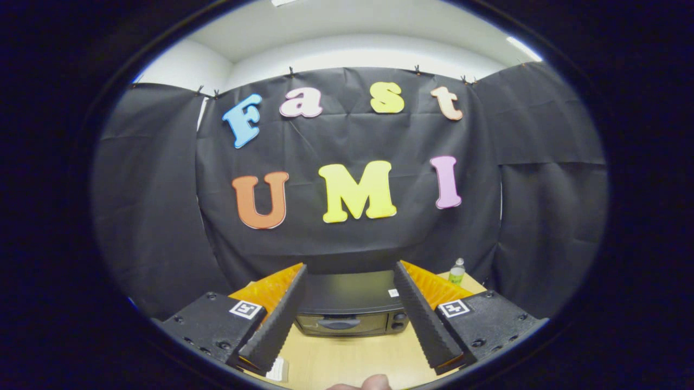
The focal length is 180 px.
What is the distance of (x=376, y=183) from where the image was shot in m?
0.866

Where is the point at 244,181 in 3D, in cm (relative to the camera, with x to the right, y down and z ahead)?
(-57.2, -9.6, 79.7)

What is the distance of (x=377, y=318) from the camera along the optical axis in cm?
36.3

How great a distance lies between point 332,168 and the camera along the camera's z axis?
0.852 m

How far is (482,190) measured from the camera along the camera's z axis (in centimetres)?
85.7

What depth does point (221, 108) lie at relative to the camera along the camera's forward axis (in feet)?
2.463

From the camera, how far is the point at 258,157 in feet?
2.648

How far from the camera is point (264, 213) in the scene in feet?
2.644

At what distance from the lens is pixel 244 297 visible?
75mm

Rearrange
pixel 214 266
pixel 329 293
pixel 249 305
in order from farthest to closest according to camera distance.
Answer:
pixel 214 266, pixel 329 293, pixel 249 305

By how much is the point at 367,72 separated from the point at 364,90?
18.1cm

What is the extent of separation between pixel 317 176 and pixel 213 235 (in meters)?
0.750

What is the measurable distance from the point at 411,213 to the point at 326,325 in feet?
2.315

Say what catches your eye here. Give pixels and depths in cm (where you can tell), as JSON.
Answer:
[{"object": "black cloth wall", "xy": [152, 189]}, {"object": "toaster oven", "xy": [347, 309], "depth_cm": 38.3}, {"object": "knobs", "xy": [398, 320], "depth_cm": 36.3}, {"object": "small bottle", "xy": [457, 272], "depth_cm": 55.5}, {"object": "white sticker", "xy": [393, 293]}]

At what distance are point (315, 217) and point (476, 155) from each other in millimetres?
1040

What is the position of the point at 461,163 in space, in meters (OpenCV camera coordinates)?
(0.639, -0.227, 0.862)

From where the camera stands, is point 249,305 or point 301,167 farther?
point 301,167

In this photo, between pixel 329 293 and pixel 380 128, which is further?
pixel 380 128
